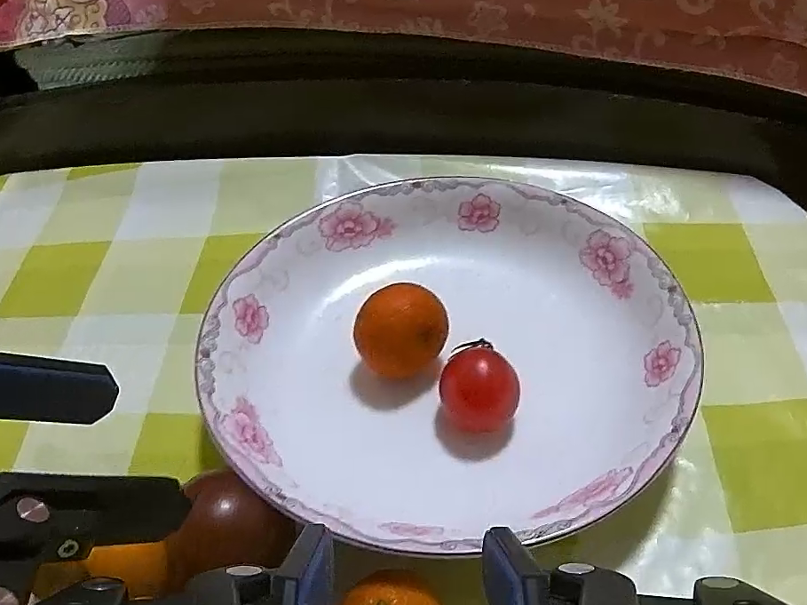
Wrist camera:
**Question:** Can the hand, opened 6 cm, get around the orange fruit at 400,327? Return a boolean.
**Answer:** true

**Question:** width of the dark red tomato at 479,391?
**Answer:** 2.7 cm

**Question:** Range to the dark red tomato at 479,391?
**Answer:** 21.8 cm

**Question:** How far off is the orange fruit at 400,327 from whoever took this picture?
**Answer:** 23.2 cm

